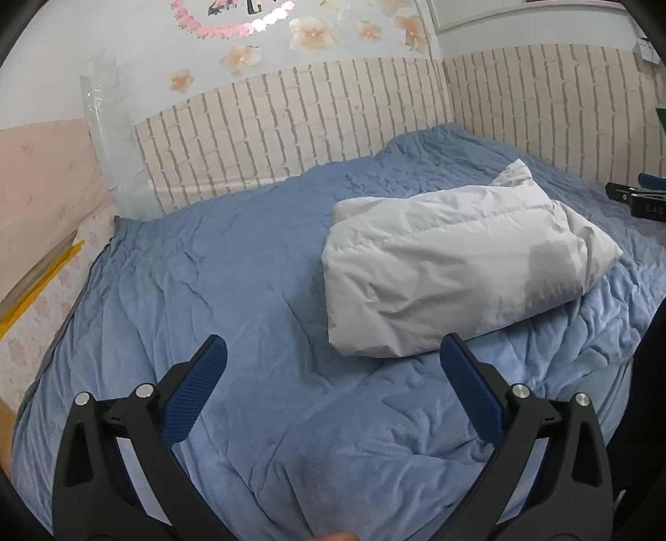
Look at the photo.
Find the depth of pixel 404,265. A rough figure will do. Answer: 12 in
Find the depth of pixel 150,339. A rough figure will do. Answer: 15 in
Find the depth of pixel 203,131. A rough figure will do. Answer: 40 in
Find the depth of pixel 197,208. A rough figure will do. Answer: 43 in
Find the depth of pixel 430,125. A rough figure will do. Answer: 51 in
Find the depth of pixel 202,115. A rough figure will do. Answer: 38 in
